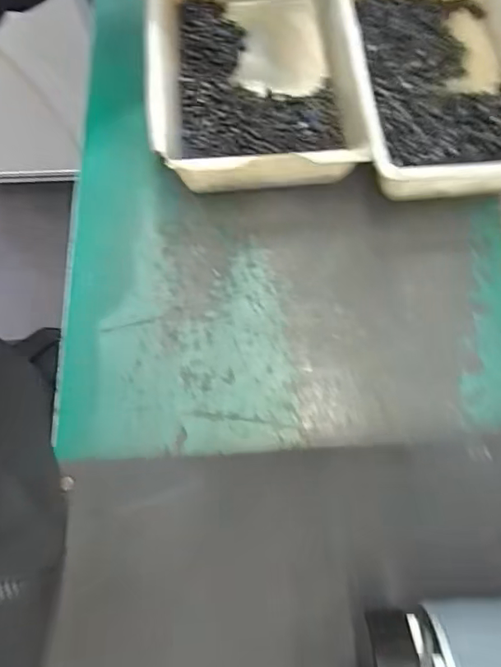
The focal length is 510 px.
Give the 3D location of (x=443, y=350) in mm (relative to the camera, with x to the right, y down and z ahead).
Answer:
(120, 10, 315)

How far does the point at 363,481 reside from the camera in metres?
0.296

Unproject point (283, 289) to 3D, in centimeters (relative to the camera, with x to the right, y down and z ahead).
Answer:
(2.2, -3.0, 33.6)

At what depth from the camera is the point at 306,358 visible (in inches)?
12.74

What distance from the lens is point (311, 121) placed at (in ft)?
1.147

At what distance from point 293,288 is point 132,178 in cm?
14.2

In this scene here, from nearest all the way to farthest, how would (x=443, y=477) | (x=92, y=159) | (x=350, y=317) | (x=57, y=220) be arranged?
(x=443, y=477)
(x=350, y=317)
(x=92, y=159)
(x=57, y=220)

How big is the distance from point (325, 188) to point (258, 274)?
7.8 centimetres

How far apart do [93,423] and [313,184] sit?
0.212 m

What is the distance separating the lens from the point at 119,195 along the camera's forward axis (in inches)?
14.16

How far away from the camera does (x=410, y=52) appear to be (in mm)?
362

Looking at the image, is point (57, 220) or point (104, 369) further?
point (57, 220)

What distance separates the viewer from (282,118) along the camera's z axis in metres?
0.350

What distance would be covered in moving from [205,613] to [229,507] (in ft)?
0.176

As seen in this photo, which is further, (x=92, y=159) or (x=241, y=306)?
(x=92, y=159)

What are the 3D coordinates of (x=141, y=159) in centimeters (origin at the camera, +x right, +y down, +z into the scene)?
(-7.9, -12.7, 36.4)

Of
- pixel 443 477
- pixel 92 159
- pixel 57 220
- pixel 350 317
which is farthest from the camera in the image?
pixel 57 220

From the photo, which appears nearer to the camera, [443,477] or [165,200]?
[443,477]

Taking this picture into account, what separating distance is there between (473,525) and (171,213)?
269mm

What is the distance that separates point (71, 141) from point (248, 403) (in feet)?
2.730

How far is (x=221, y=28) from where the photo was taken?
0.388 meters

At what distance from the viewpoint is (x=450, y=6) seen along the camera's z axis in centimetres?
37.6

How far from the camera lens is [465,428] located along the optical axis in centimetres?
30.1
